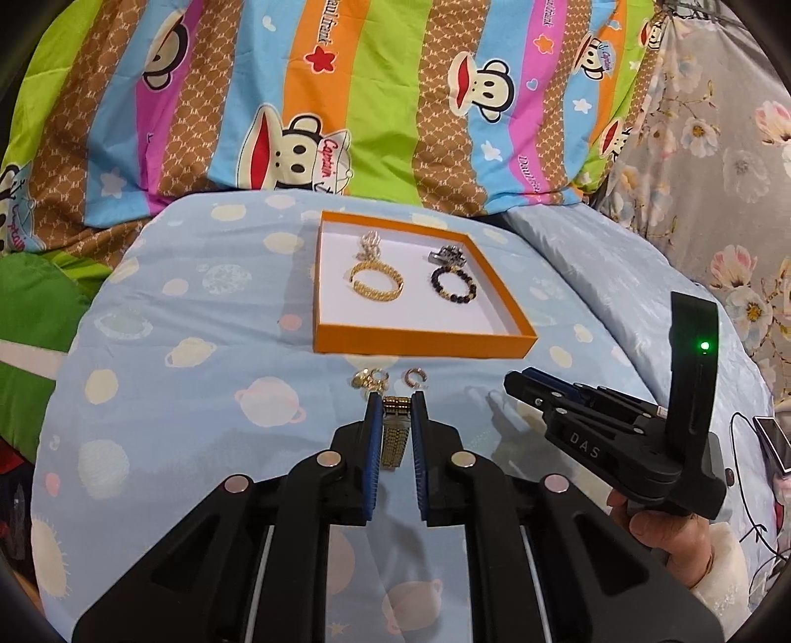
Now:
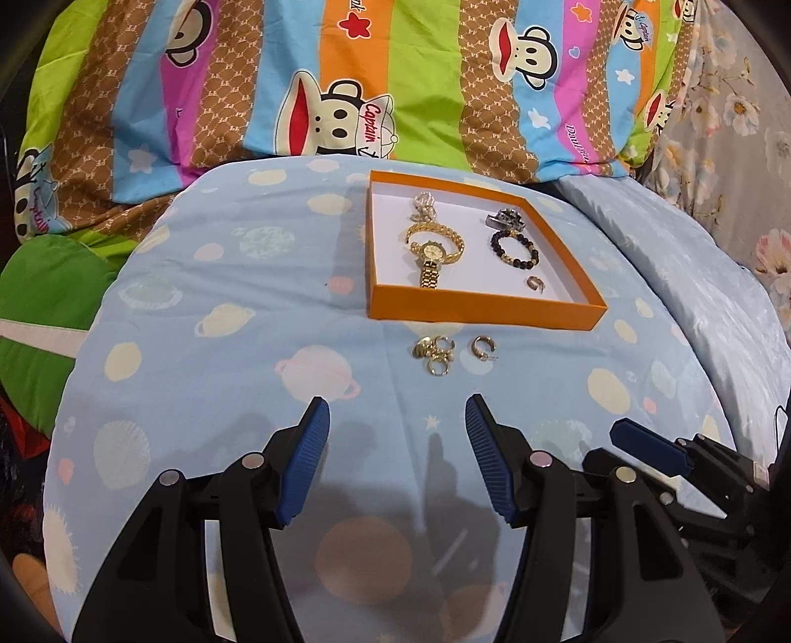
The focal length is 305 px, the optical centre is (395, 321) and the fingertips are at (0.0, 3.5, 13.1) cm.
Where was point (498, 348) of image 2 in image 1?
[429, 379]
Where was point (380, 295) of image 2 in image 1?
[324, 332]
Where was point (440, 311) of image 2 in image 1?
[378, 346]
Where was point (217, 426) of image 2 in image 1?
[187, 446]
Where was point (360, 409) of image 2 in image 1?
[305, 432]
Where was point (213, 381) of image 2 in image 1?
[183, 407]
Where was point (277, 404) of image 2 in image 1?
[236, 427]
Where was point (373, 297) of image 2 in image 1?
[318, 334]
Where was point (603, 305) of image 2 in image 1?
[533, 335]
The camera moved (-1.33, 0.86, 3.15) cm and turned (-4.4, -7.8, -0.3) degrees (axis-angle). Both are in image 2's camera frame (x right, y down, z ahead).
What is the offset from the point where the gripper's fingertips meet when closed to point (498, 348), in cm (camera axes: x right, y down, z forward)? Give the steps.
Match in image 1: (429, 379)
Lens distortion: too large to triangulate
Estimated depth ~ 21.3 cm
Right of the camera ~ 7.5 cm
Down from the camera ~ 2.0 cm
From the fingertips = (right, down, depth) - fingertips = (7.5, 2.0, 21.3) - (0.0, 3.5, 13.1) = (7.5, -1.5, 8.2) cm
Between the fingers? no
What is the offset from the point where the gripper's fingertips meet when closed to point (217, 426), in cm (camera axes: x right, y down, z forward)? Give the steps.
Match in image 1: (187, 446)
Lens distortion: too large to triangulate
Estimated depth ~ 14.2 cm
Right of the camera ~ -10.0 cm
Down from the camera ~ 5.9 cm
From the fingertips = (right, down, depth) - fingertips = (-10.0, 5.9, 14.2) - (0.0, 3.5, 13.1) = (-10.0, 2.4, 1.1) cm
Between the fingers? no
